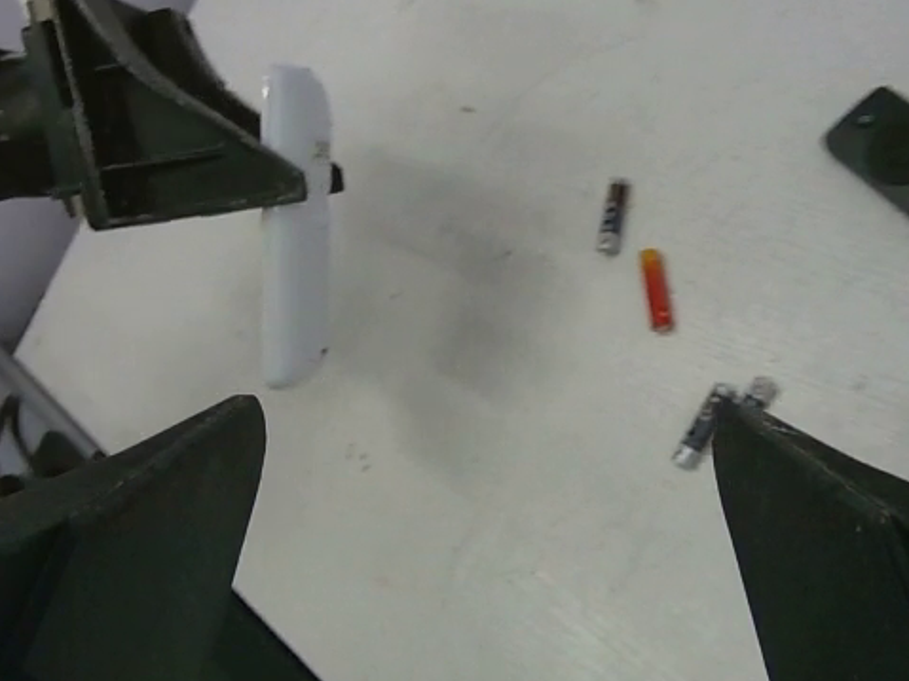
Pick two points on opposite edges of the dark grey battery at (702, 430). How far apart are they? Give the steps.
Real span ≈ 4.4 cm
Edges: (681, 468), (728, 385)
Apparent span = √((728 − 681)² + (468 − 385)²) = 95 px
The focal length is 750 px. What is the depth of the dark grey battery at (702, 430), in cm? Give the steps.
Depth = focal length × real span ÷ apparent span = 750 × 4.4 ÷ 95 = 34.7 cm
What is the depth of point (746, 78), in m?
0.390
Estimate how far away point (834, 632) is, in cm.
9.7
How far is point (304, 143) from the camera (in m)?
0.320
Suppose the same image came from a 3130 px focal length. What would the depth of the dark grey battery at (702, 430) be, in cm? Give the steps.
Depth = focal length × real span ÷ apparent span = 3130 × 4.4 ÷ 95 = 145.0 cm
